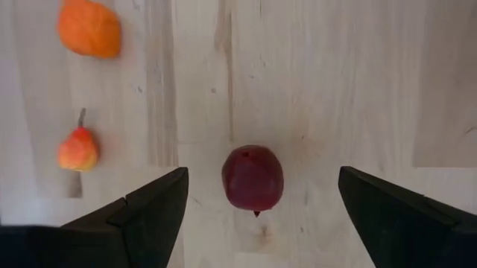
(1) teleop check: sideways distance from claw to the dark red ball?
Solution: Left 0.2 cm.
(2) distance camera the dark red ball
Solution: Roughly 16.0 cm.
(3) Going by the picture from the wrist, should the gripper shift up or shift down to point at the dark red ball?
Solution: Down.
